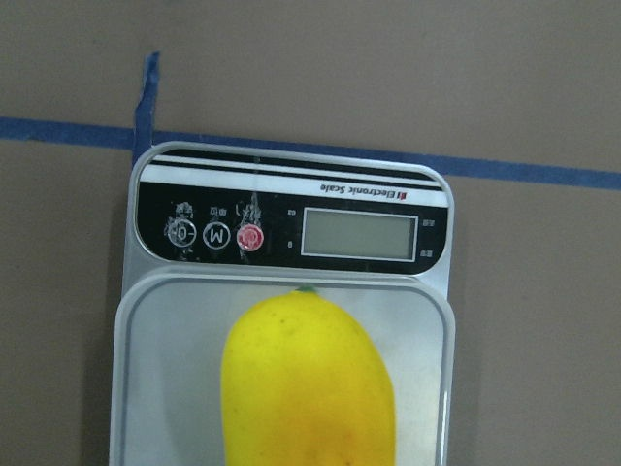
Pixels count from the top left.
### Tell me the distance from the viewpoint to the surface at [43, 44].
204 mm.

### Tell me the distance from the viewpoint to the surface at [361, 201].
206 mm.

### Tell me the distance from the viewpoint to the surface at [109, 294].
208 mm.

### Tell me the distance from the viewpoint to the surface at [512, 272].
241 mm.

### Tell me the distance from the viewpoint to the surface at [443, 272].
215 mm.

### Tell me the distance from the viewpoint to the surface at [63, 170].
206 mm.

